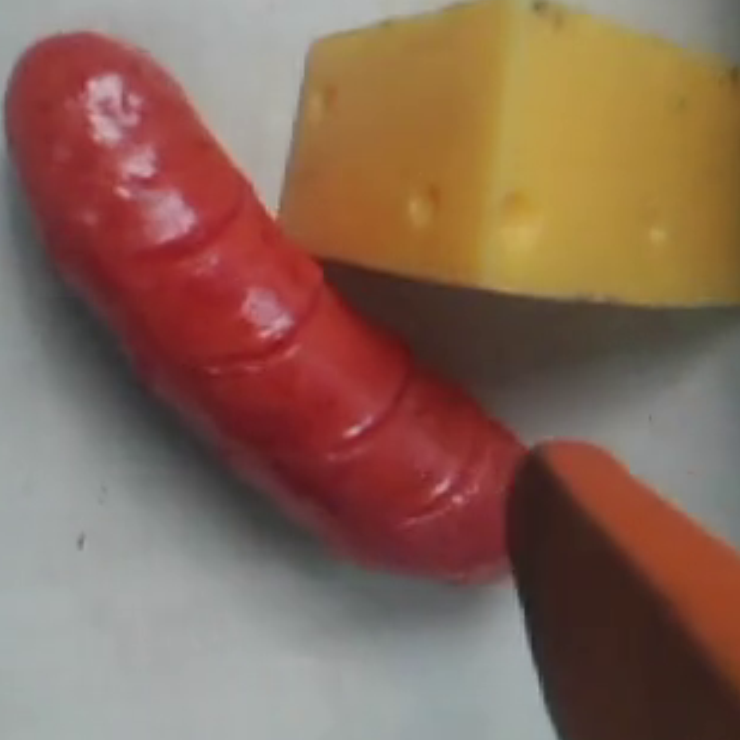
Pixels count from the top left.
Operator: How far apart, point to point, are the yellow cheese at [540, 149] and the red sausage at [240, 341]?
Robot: About 4.3 cm.
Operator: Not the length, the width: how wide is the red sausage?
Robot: About 2.7 cm.
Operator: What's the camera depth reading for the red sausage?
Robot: About 14.9 cm.
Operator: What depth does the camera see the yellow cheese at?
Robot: About 13.9 cm.
